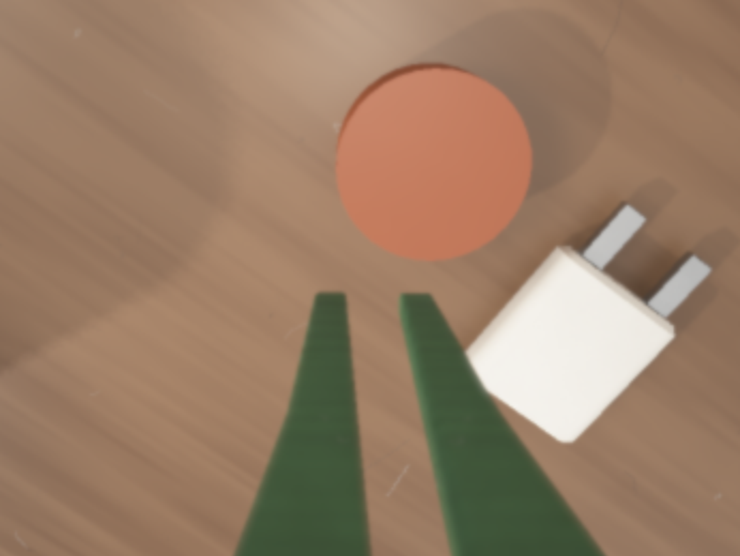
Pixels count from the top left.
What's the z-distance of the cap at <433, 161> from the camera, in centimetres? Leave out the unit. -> 19.8
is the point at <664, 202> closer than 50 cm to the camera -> Yes.
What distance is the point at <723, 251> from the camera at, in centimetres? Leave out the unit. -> 22.8
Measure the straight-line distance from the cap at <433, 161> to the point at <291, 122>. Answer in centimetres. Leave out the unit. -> 4.0
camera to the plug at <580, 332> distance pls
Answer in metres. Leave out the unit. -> 0.219
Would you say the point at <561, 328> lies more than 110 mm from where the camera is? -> Yes.
